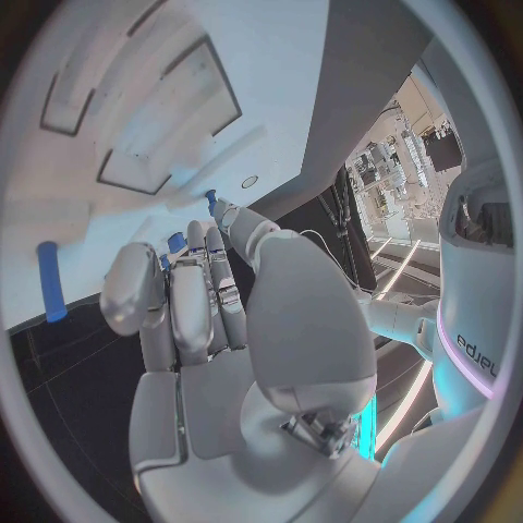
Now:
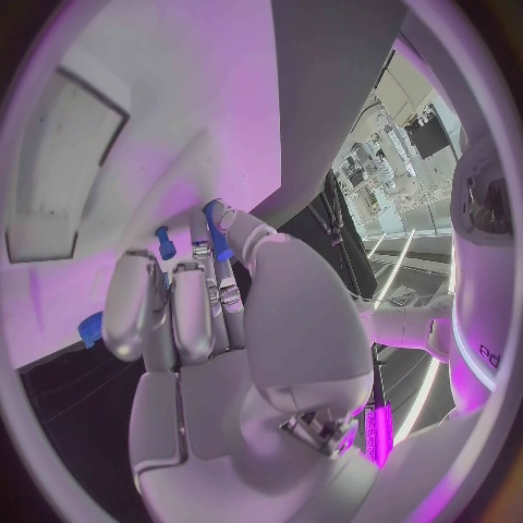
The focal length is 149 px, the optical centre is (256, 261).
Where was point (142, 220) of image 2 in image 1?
[199, 182]
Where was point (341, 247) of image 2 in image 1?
[345, 240]
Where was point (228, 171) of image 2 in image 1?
[266, 157]
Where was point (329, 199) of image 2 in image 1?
[339, 193]
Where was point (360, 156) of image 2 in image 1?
[374, 156]
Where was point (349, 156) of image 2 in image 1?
[363, 154]
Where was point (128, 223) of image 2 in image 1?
[189, 182]
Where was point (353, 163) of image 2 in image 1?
[367, 162]
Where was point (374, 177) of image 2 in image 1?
[386, 179]
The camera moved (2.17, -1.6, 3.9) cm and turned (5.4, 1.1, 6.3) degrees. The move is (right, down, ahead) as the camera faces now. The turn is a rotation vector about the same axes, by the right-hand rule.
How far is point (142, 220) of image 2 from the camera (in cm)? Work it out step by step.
In image 1: (199, 182)
Lens distortion: too large to triangulate
Depth ~ 8.5 cm
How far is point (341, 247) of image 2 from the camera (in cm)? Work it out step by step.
In image 1: (345, 240)
Lens distortion: too large to triangulate
Depth ~ 60.6 cm
